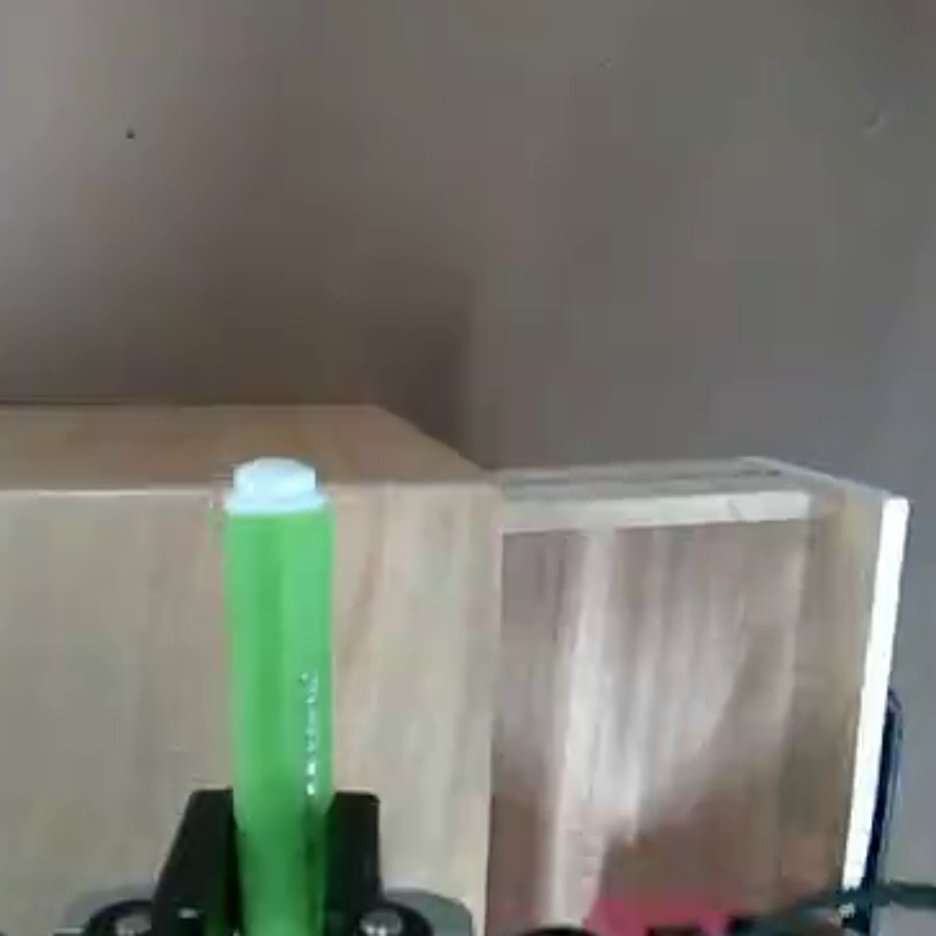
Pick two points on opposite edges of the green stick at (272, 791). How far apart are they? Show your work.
Physical size ~ 1.5 cm
Opposite edges: (232, 791), (329, 791)
Size in pixels = 329 - 232 = 97 px
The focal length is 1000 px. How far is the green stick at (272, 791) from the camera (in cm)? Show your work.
Depth = focal length * physical size / size in pixels = 1000 * 1.5 / 97 = 15.5 cm
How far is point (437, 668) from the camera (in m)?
0.264
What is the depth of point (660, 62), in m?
0.430
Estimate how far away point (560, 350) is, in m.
0.451
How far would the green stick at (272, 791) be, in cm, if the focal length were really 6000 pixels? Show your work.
Depth = focal length * physical size / size in pixels = 6000 * 1.5 / 97 = 92.8 cm
